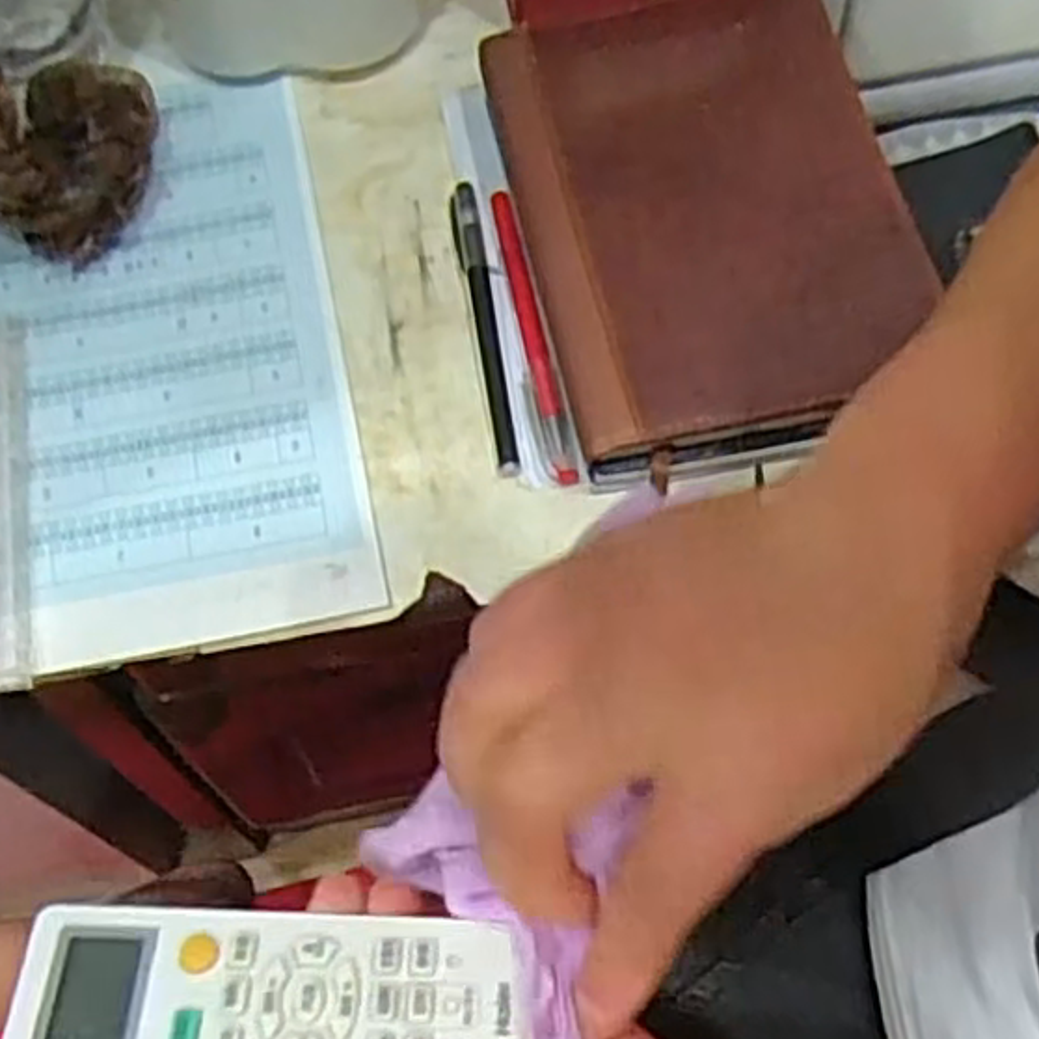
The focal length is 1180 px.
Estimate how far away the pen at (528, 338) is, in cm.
49.0
